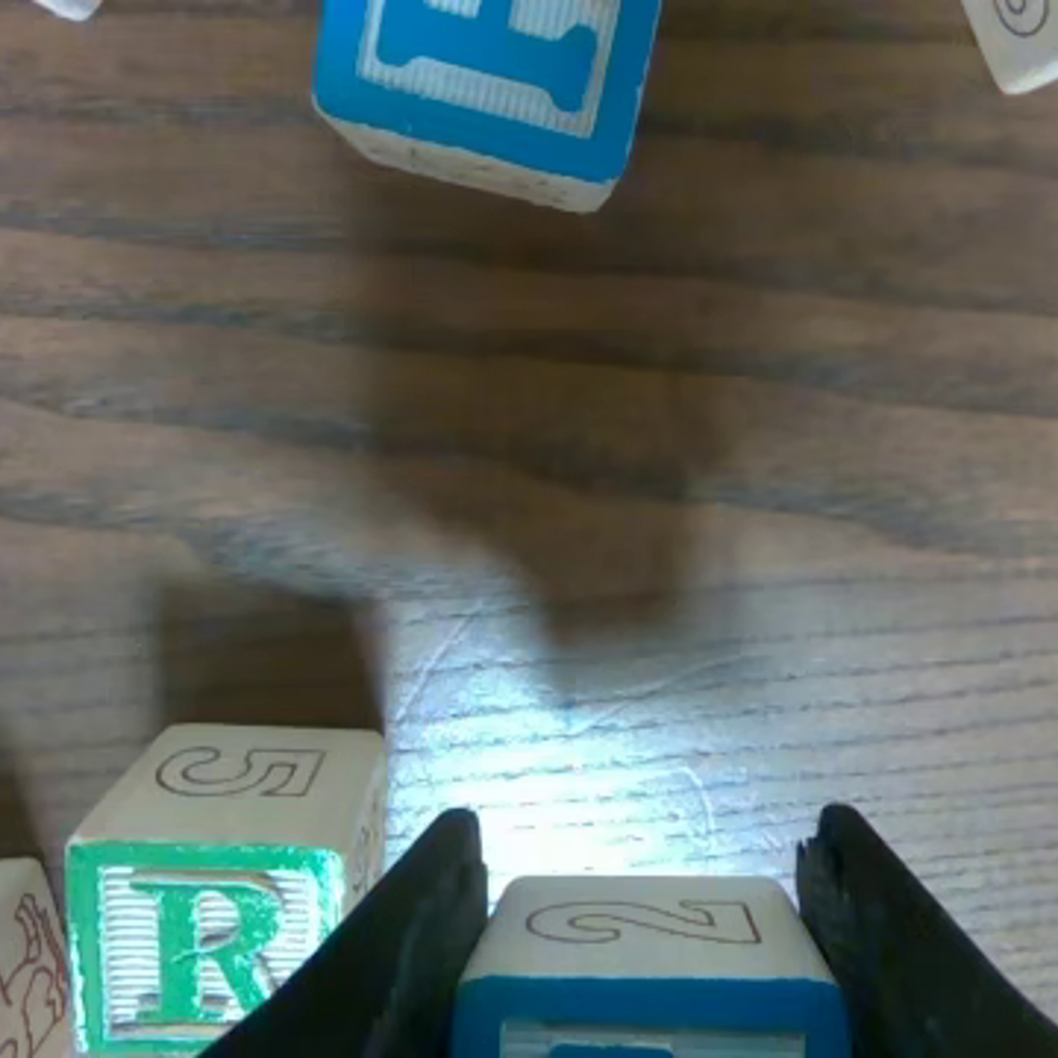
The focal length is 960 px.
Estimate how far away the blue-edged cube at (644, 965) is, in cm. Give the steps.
True size ≈ 2.8 cm
Edges: (468, 965), (824, 965)
Size in the image = 824 - 468 = 356 px
Distance from the camera = focal length · true size / size in the image = 960 · 2.8 / 356 = 7.6 cm
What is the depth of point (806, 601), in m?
0.137
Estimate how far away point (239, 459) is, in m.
0.125
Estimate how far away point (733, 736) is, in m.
0.140
